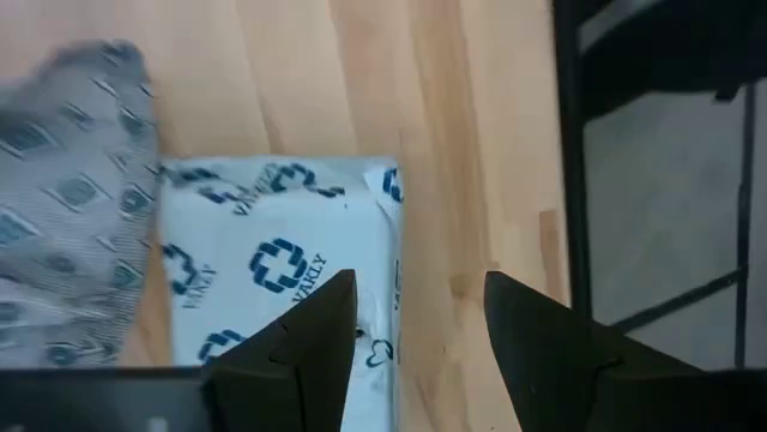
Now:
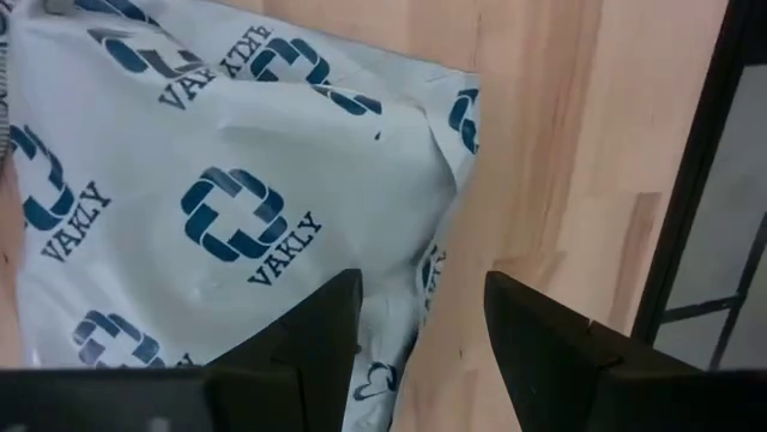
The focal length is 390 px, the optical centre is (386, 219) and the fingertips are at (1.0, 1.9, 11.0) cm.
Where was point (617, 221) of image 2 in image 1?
[531, 233]
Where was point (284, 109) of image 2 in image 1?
[294, 203]
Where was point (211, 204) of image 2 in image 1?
[264, 264]
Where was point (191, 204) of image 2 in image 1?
[254, 266]
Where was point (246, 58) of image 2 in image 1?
[266, 181]
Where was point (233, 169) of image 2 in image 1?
[274, 239]
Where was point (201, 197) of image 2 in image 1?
[259, 261]
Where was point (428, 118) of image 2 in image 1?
[370, 190]
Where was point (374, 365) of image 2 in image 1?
[375, 341]
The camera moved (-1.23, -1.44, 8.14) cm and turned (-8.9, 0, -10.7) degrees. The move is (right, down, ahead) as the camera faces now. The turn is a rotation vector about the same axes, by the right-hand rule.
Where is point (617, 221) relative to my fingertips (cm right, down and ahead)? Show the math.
Same point in image 1: (531, 233)
Lens distortion: small
Corrected for the turn = (531, 233) rotated by (8.9, 0, 10.7) degrees = (532, 199)
Shift in x = 532 - 617 = -85 px
Pixels from centre = 532 - 386 = 146 px
Depth = (focal length · move right - pixels from centre · move ahead) / shift = (390 · (-1.23) - 146 · 8.14) / (-85) = (-479.7 - 1188.44) / (-85) = -1668.14 / (-85) = 19.6 cm
Right of the camera = (x - centre x) · depth / focal length = (617 - 386) · 19.6 / 390 = 11.6 cm
Down from the camera = (y - centre y) · depth / focal length = (221 - 219) · 19.6 / 390 = 0.1 cm
Offset = (right, down, depth) - fingertips = (11.6, 0.1, 19.6) - (1.0, 1.9, 11.0) = (10.6, -1.8, 8.6) cm
Would closing now pinch that exact spot? no
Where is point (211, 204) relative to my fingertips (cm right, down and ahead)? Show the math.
Same point in image 1: (264, 264)
Lens distortion: small
Corrected for the turn = (264, 264) rotated by (8.9, 0, 10.7) degrees = (264, 180)
Shift in x = 264 - 211 = 53 px
Pixels from centre = 264 - 386 = -122 px
Depth = (focal length · move right - pixels from centre · move ahead) / shift = (390 · (-1.23) - (-122) · 8.14) / 53 = (-479.7 - (-993.08)) / 53 = 513.38 / 53 = 9.7 cm
Right of the camera = (x - centre x) · depth / focal length = (211 - 386) · 9.7 / 390 = -4.4 cm
Down from the camera = (y - centre y) · depth / focal length = (204 - 219) · 9.7 / 390 = -0.4 cm
Offset = (right, down, depth) - fingertips = (-4.4, -0.4, 9.7) - (1.0, 1.9, 11.0) = (-5.4, -2.3, -1.3) cm
Would closing now pinch that exact spot? no
